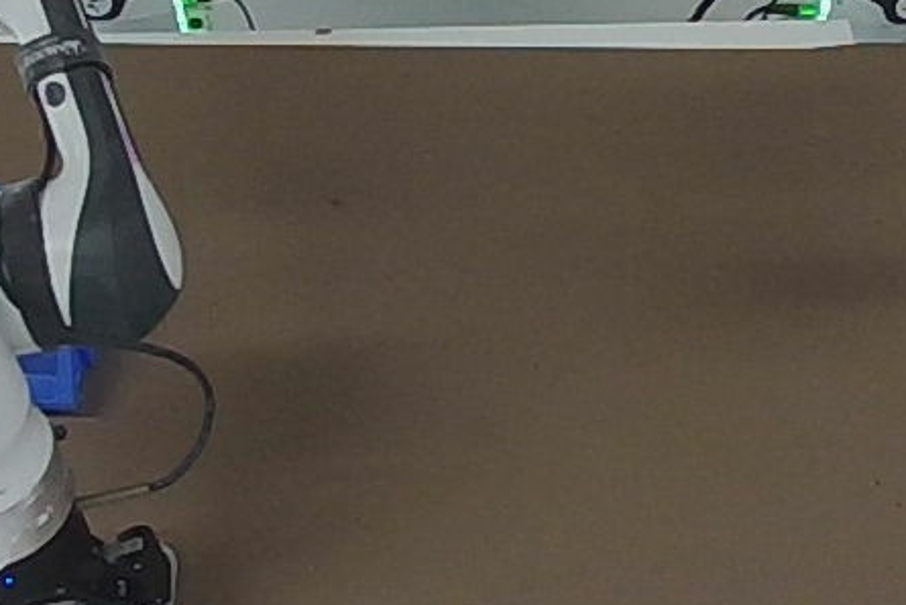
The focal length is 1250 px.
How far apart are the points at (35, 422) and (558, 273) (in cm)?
50.5
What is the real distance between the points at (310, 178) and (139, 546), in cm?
44.1
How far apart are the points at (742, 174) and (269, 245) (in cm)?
43.3
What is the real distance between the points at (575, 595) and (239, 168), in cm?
50.0
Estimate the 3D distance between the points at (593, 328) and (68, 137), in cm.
48.9
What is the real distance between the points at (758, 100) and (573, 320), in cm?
32.0
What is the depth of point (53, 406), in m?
0.986
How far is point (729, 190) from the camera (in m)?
1.140
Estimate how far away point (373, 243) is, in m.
1.101
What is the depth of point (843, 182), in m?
1.147
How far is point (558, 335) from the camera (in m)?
1.046
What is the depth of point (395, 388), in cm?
101.4
